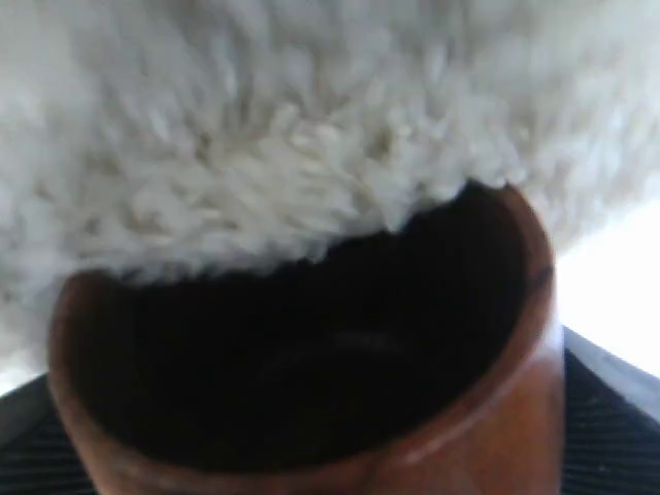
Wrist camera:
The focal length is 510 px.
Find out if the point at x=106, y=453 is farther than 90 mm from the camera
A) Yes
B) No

B) No

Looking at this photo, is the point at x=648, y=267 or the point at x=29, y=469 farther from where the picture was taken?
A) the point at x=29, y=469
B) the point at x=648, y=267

B) the point at x=648, y=267

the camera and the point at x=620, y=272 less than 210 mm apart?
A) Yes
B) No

B) No

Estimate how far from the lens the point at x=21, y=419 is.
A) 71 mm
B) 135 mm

A) 71 mm

